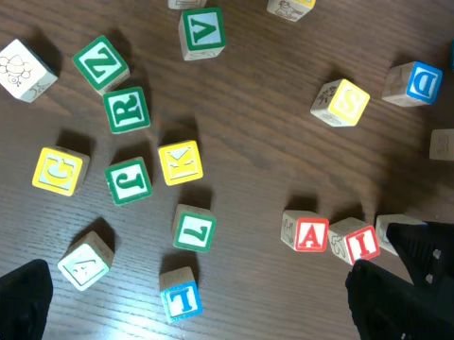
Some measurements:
> If a tool sweeps the blue-edged cube at column 181, row 300 leftward in the camera image, does the blue-edged cube at column 181, row 300 get closer to the block at column 17, row 67?
Yes
> If the small cube at column 86, row 261 is struck on the side facing toward the blue-edged cube at column 181, row 300, which way does it get knocked from the camera's view, right or left?
Left
> From the camera's view, would pushing the block at column 17, row 67 on its left side make it slide toward the small cube at column 86, row 261?
Yes
